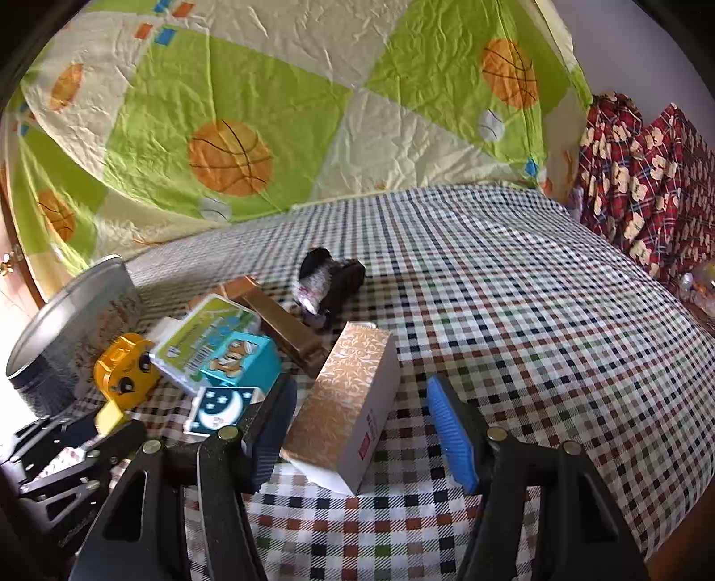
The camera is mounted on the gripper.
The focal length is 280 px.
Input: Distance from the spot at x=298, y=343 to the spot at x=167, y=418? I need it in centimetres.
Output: ~11.4 centimetres
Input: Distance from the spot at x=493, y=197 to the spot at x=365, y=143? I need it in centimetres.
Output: ~24.0 centimetres
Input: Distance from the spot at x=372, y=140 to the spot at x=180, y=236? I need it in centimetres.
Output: ~42.9 centimetres
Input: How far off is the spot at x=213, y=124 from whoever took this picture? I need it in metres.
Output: ~0.342 metres
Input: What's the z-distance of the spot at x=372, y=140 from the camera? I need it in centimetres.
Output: ~41.6 centimetres
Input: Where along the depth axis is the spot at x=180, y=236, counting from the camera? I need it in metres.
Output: ~0.478 metres
